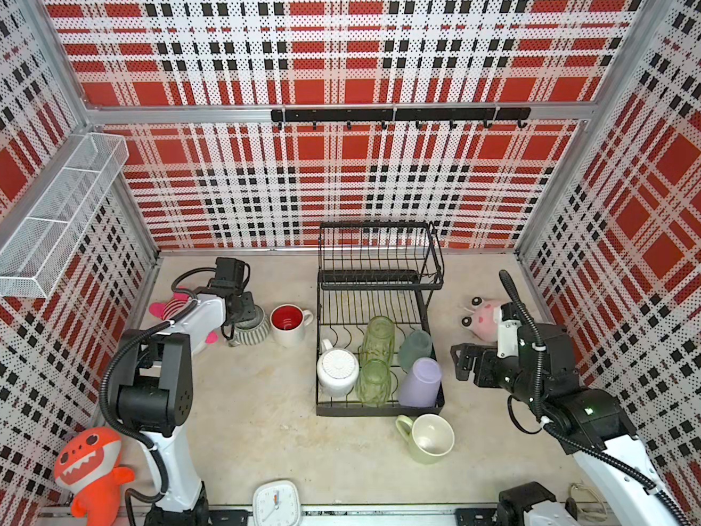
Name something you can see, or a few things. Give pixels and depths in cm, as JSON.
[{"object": "white ceramic mug", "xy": [338, 369], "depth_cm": 85.3}, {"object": "green transparent glass mug", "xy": [373, 383], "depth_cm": 84.8}, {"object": "white mug red inside", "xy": [288, 322], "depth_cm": 103.4}]
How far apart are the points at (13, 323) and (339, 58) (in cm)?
83.1
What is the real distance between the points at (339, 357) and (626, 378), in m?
0.635
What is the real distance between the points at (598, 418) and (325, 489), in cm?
52.6
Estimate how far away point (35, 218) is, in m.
0.724
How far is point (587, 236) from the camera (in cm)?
98.1
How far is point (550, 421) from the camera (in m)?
0.497
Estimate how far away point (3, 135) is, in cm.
70.1
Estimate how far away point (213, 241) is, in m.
1.272
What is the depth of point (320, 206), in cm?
117.1
